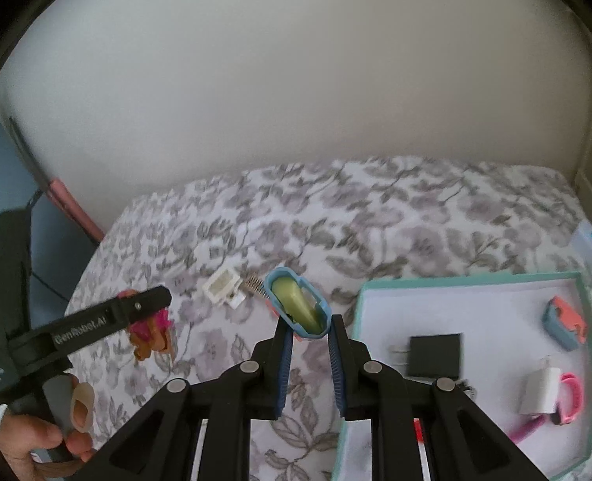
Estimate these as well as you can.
which is nearer, the spot at pixel column 175, row 178 or the spot at pixel column 476, row 189
Tell me briefly.
Should be the spot at pixel column 476, row 189.
which is nearer, the spot at pixel column 352, row 459 or the spot at pixel column 258, row 149
Tell me briefly.
Should be the spot at pixel column 352, row 459.
which is nearer, the spot at pixel column 237, row 339 or the spot at pixel column 232, row 231
Tell me briefly.
Should be the spot at pixel column 237, row 339.
How far are the spot at pixel column 232, row 231 and the spot at pixel column 290, row 195 from each other? Answer in cm. Tell me briefly.
approx 11.6 cm
